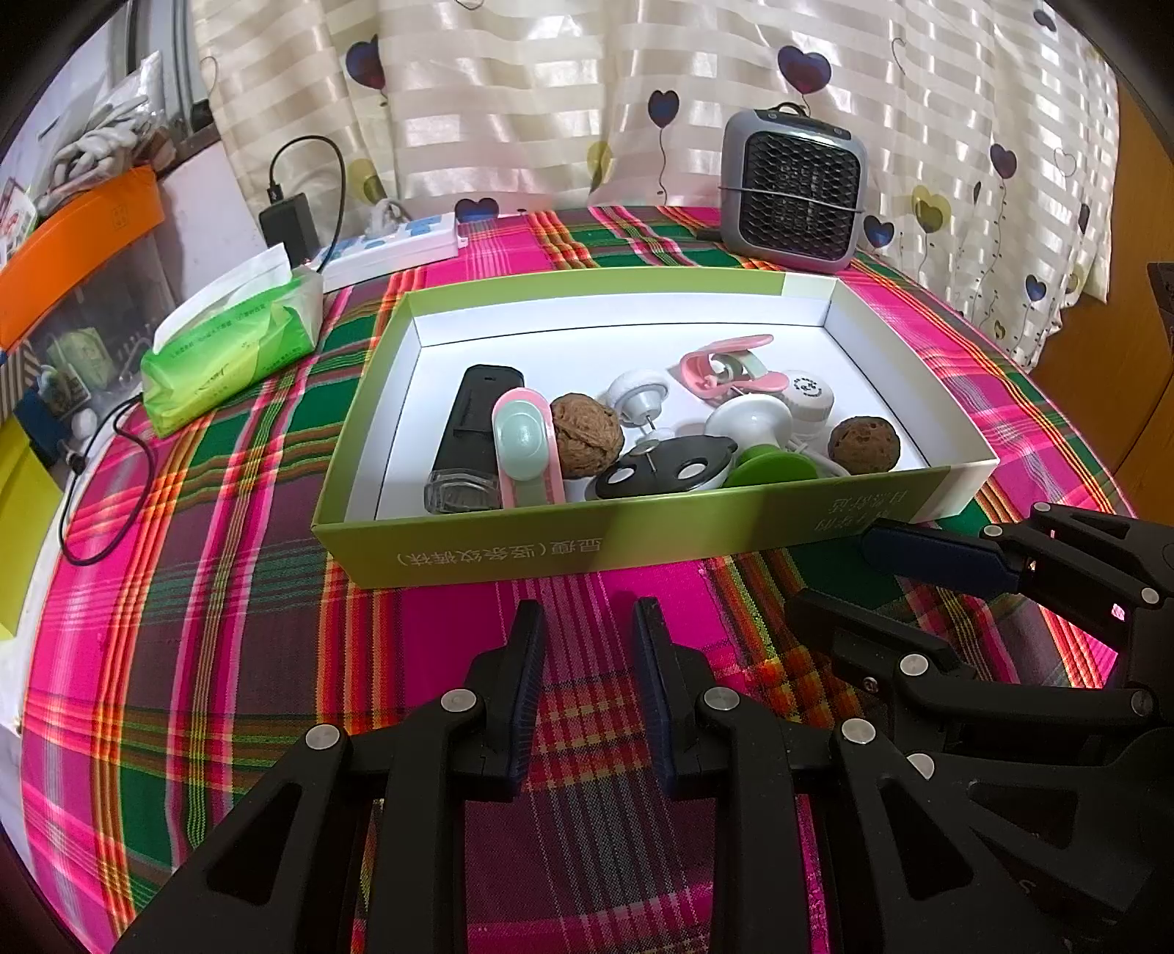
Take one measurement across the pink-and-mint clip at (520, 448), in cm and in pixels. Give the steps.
Actual size ≈ 1.7 cm
Edge pixels: (495, 452), (555, 443)
Size in the image = sqrt((555 - 495)^2 + (452 - 443)^2) = 61 px
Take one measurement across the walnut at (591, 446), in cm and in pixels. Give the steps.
Actual size ≈ 2.8 cm
Edge pixels: (582, 394), (596, 475)
Size in the image = sqrt((596 - 582)^2 + (475 - 394)^2) = 82 px
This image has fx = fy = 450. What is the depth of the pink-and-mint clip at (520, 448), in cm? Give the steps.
Depth = focal length * actual size / size in the image = 450 * 1.7 / 61 = 12.5 cm
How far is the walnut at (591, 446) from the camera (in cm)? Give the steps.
Depth = focal length * actual size / size in the image = 450 * 2.8 / 82 = 15.4 cm
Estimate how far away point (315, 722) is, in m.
0.106
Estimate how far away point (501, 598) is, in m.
0.134
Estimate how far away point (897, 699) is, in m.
0.073
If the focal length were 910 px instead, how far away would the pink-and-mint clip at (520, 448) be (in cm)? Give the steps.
Depth = focal length * actual size / size in the image = 910 * 1.7 / 61 = 25.4 cm
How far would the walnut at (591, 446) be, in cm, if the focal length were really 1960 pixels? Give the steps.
Depth = focal length * actual size / size in the image = 1960 * 2.8 / 82 = 66.9 cm
